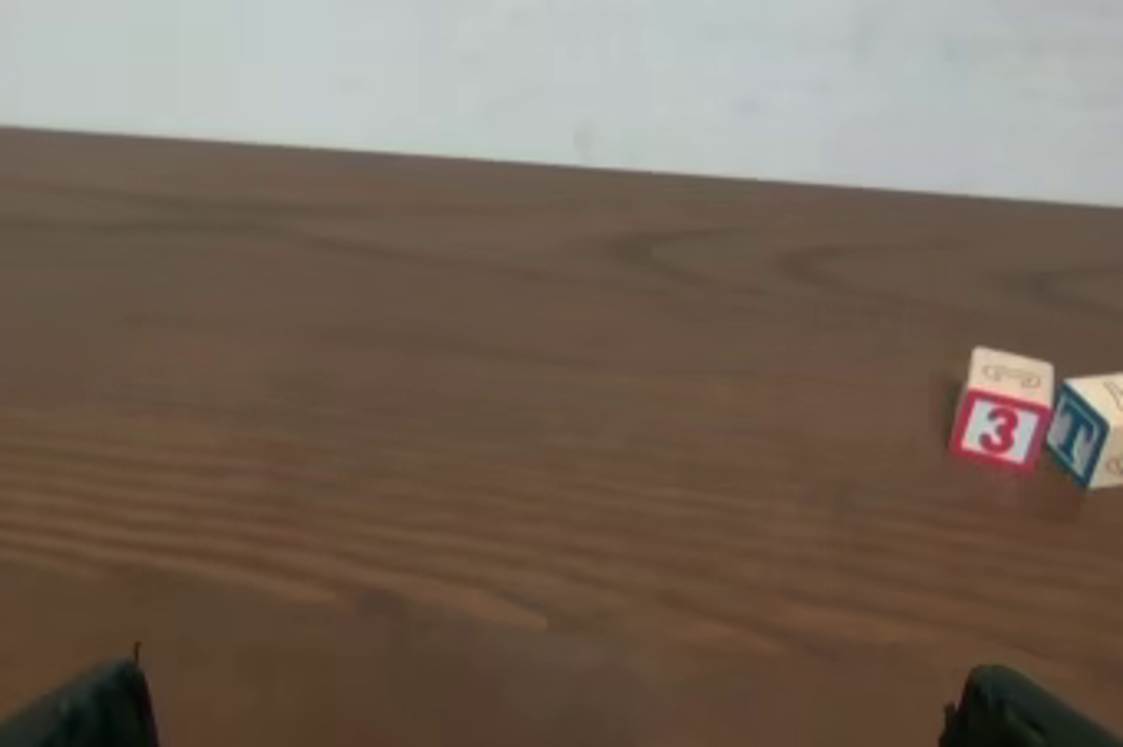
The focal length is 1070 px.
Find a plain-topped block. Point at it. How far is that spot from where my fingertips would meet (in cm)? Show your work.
Where the fingertips would meet: at (542, 720), depth ≈ 9.5 cm
Plain-topped block: at (1114, 432), depth ≈ 37.4 cm
Forward = object depth - fingertip depth = 37.4 - 9.5 = 27.9 cm
Right of the fingertips ≈ 19.8 cm
Down from the fingertips ≈ -0.2 cm
Total distance = √(forward² + right² + down²) = √(27.9² + 19.8² + (-0.2)²) = 34.2 cm
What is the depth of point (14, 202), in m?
0.581
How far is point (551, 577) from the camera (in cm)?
34.5
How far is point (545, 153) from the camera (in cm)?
63.1
